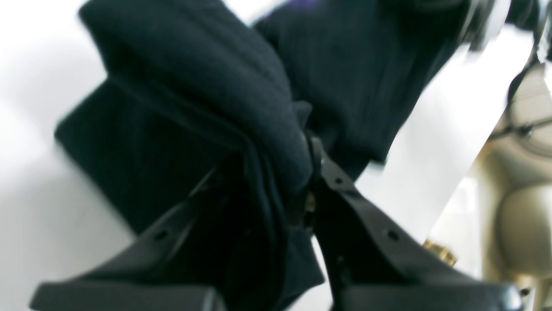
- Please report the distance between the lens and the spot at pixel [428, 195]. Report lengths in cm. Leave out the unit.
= 29.2
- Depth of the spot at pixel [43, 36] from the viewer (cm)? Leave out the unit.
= 16.1
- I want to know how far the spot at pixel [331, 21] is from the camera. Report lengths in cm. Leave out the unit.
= 23.8
